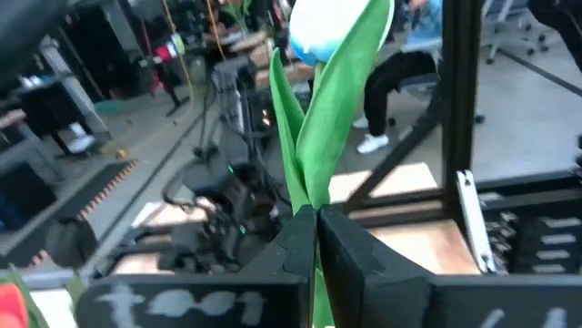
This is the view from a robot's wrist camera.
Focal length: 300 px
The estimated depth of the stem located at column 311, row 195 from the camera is 107 millimeters.
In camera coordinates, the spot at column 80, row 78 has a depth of 4281 millimeters.
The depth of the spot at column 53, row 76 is 3901 millimeters.
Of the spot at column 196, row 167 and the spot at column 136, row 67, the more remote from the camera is the spot at column 136, row 67.
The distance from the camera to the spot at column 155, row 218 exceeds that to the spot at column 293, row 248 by 712 millimeters.
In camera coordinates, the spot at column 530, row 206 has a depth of 511 millimeters.
